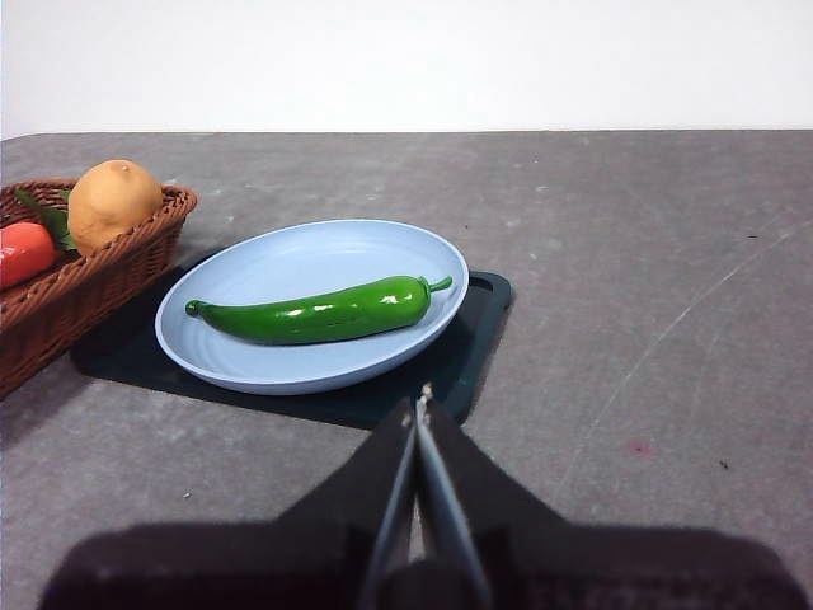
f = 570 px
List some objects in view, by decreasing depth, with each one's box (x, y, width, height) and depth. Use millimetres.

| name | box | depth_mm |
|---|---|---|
| light blue plate | [155, 220, 314, 175] | 443 |
| red tomato | [0, 221, 57, 67] | 429 |
| orange round fruit | [67, 160, 96, 95] | 394 |
| black tray | [70, 267, 442, 163] | 377 |
| green chili pepper | [185, 276, 267, 68] | 344 |
| brown wicker basket | [0, 179, 197, 220] | 340 |

